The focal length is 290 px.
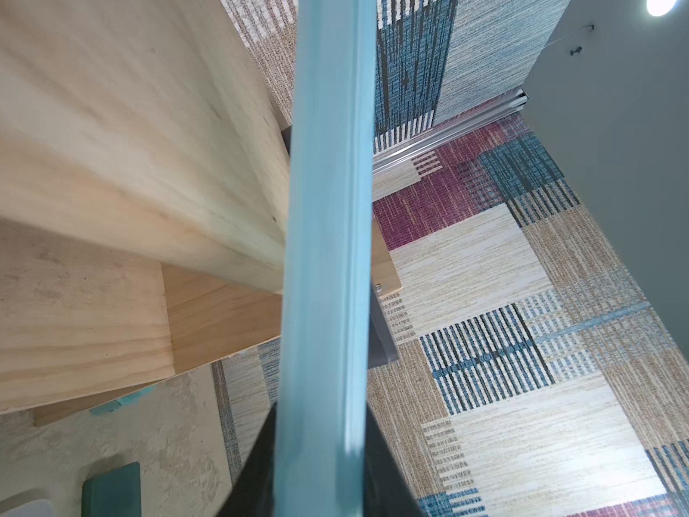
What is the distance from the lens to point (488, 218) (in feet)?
2.337

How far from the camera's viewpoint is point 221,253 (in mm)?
80

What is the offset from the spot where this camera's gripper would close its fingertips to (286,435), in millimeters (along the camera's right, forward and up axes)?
(-6, -30, 11)

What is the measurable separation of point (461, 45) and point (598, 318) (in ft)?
1.861

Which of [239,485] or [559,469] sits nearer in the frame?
[239,485]

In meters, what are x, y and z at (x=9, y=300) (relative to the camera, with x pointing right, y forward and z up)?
(-0.236, 0.185, -0.028)

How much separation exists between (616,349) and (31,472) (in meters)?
0.951

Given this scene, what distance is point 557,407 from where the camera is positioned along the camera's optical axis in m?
0.615

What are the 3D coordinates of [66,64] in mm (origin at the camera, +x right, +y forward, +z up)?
(-45, 42, 29)

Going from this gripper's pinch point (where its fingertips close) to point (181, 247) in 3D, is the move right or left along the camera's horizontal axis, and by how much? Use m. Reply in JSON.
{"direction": "left", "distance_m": 0.032}

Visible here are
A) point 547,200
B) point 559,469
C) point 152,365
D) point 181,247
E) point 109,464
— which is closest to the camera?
point 181,247

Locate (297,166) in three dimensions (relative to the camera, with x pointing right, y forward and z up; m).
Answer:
(-0.012, 0.071, 0.021)

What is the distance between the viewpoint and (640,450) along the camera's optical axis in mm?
584

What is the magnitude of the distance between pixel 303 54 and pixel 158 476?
0.633 m

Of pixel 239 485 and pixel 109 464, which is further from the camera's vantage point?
pixel 109 464

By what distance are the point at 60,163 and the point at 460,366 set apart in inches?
28.48

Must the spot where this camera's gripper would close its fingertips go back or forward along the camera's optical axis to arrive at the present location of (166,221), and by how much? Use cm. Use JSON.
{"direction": "back", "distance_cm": 4.0}

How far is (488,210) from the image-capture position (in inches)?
28.20

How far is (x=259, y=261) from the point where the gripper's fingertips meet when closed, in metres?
0.052

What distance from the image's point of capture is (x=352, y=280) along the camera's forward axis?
6.8 centimetres

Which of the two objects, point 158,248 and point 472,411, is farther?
point 472,411

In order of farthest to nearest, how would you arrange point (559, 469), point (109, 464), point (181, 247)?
point (559, 469), point (109, 464), point (181, 247)

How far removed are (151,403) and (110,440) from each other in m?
0.088

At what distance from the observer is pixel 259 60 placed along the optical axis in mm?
403

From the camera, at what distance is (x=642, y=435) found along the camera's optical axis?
0.587 metres

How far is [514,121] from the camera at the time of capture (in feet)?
2.459

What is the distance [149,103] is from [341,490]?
0.296 ft
